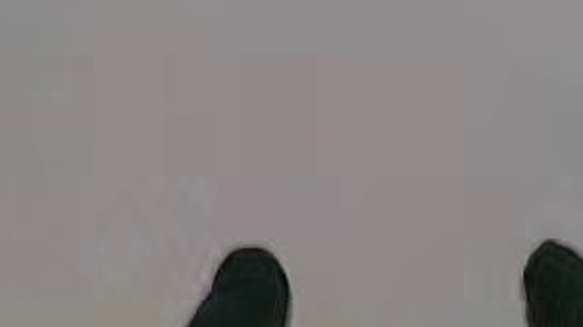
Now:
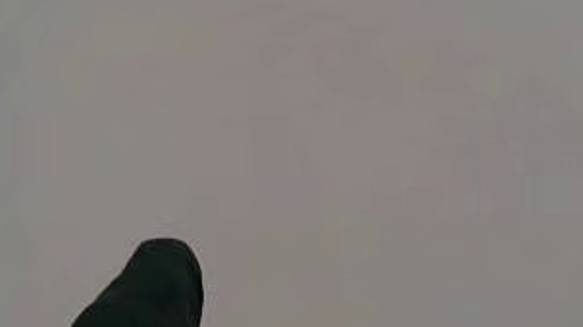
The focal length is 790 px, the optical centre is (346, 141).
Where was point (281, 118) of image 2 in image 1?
[225, 158]
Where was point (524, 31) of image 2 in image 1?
[547, 44]
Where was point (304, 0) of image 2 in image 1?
[265, 34]
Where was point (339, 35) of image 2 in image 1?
[307, 65]
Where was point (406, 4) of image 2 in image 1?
[393, 29]
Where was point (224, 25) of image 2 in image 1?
[162, 66]
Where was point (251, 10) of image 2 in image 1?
[197, 48]
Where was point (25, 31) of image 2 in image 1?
out of view
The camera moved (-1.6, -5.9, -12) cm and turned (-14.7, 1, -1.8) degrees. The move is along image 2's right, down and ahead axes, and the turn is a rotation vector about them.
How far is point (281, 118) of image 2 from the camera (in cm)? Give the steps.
Match in image 1: (225, 158)
Lens distortion: small
Corrected for the turn = (225, 158) rotated by (14.7, -1, 1.8) degrees = (210, -53)
Parallax in y = -53 - 118 = -171 px
Pixels from centre = -53 - 141 = -194 px
Depth = (focal length * move down - pixels from centre * move ahead) / parallax = (790 * (-5.9) - (-194) * (-12)) / (-171) = (-4661 - 2328) / (-171) = -6989 / (-171) = 40.9 cm
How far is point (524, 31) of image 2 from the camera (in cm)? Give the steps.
Match in image 1: (547, 44)
Lens distortion: small
Corrected for the turn = (547, 44) rotated by (14.7, -1, 1.8) degrees = (552, -166)
Parallax in y = -166 - 31 = -197 px
Pixels from centre = -166 - 141 = -307 px
Depth = (focal length * move down - pixels from centre * move ahead) / parallax = (790 * (-5.9) - (-307) * (-12)) / (-197) = (-4661 - 3684) / (-197) = -8345 / (-197) = 42.4 cm
